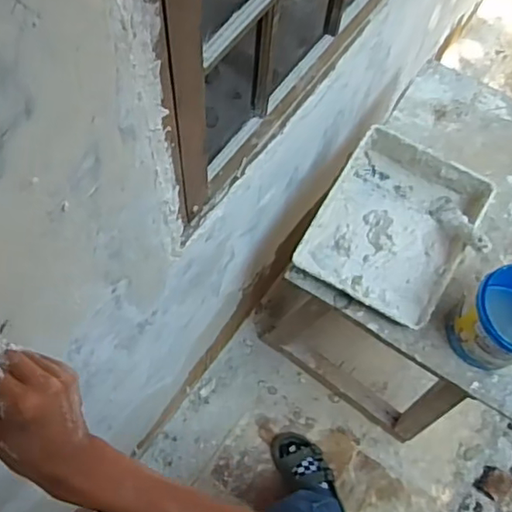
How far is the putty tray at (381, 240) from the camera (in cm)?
116.0
